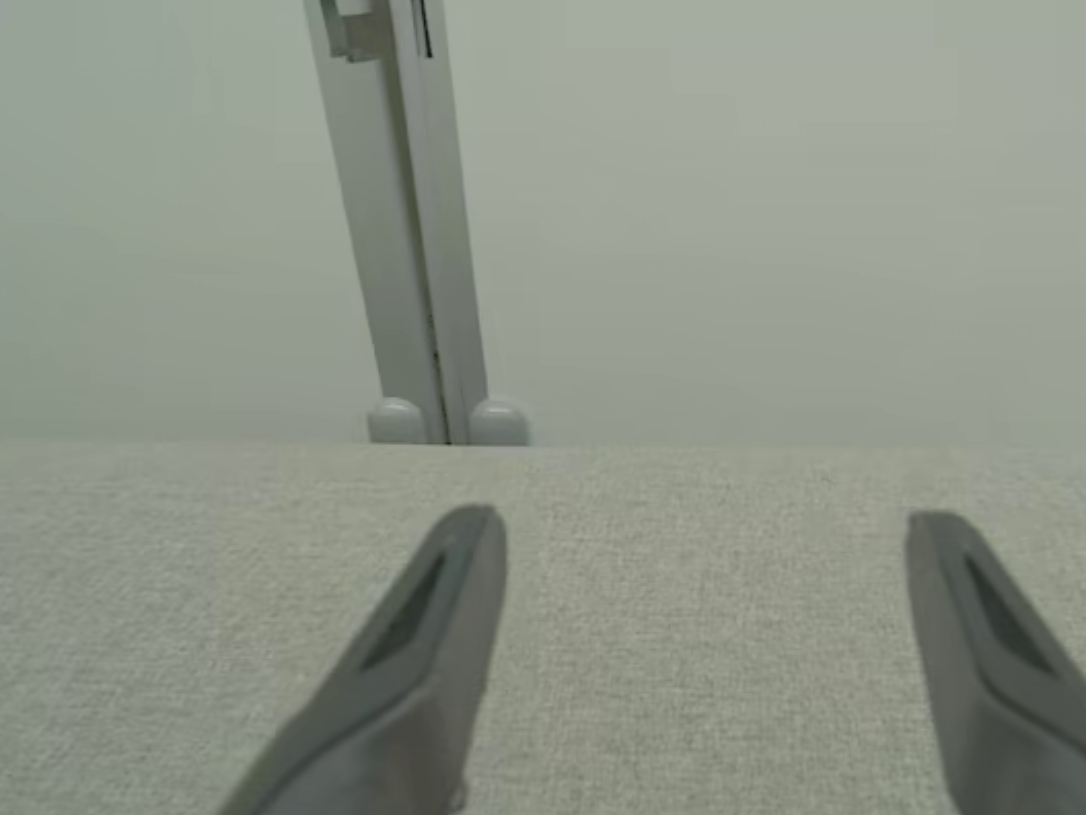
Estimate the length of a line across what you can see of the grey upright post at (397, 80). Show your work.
Real span ≈ 7.9 cm
Edges: (322, 93), (450, 72)
Span in pixels = √((450 - 322)² + (93 - 72)²) = 130 px
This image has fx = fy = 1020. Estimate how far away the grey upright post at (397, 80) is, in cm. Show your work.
Distance = focal length · real span / span in pixels = 1020 · 7.9 / 130 = 62.0 cm
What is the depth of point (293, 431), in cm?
71.8
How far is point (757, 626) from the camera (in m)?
0.306
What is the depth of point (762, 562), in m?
0.338
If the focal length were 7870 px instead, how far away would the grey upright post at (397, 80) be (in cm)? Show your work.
Distance = focal length · real span / span in pixels = 7870 · 7.9 / 130 = 478.3 cm
